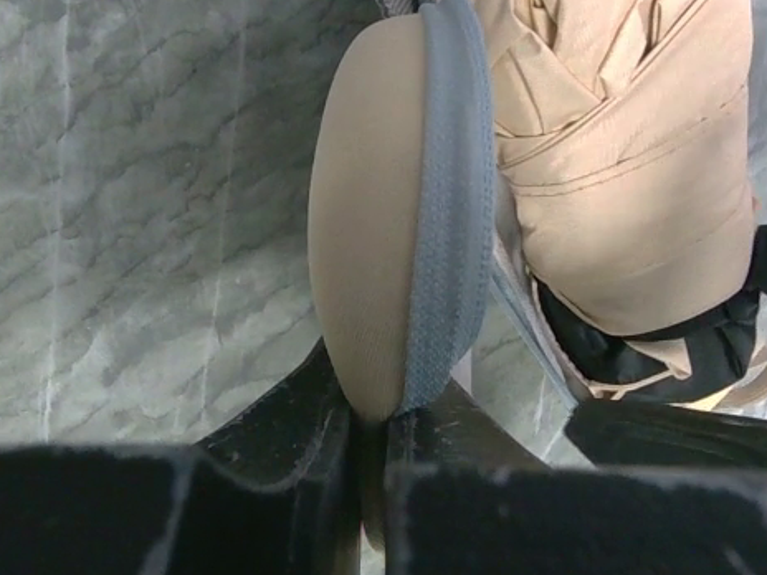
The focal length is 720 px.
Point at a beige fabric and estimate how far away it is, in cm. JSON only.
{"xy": [367, 171], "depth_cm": 8.9}
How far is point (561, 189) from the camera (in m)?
0.165
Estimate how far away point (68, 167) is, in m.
0.144
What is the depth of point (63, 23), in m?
0.134
